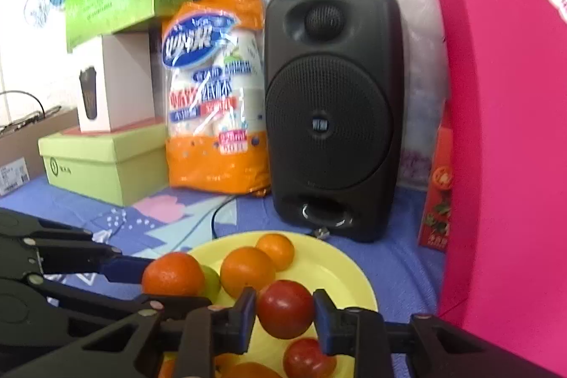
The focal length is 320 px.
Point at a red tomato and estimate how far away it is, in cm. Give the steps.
Position in the image: (286, 309)
Edges: (262, 326), (309, 292)
Apparent span = sqrt((309 - 262)^2 + (326 - 292)^2) = 58 px
Physical span: about 2.5 cm
Distance = focal length * physical span / apparent span = 320 * 2.5 / 58 = 13.8 cm
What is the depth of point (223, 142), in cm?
37.6
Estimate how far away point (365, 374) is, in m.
0.06
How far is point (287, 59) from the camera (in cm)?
26.1
